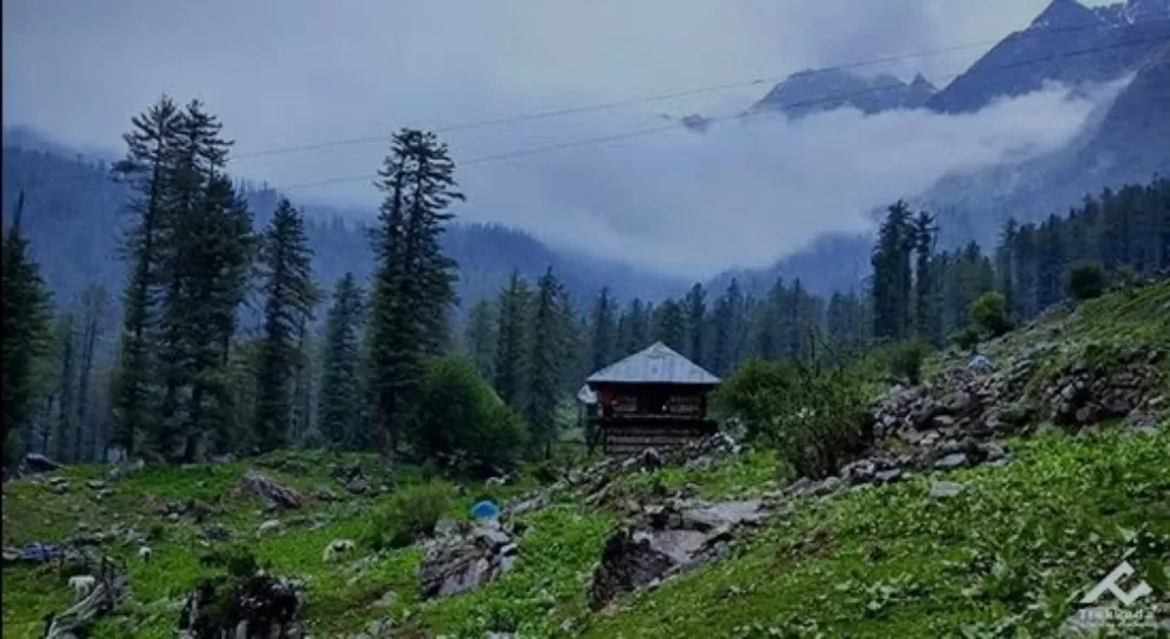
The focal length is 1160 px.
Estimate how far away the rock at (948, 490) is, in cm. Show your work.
Edges: (929, 490), (964, 488)
Real span ≈ 36.5 cm
Span in pixels = sqrt((964 - 929)^2 + (490 - 488)^2) = 35 px
Depth = focal length * real span / span in pixels = 1160 * 36.5 / 35 = 1209.7 cm
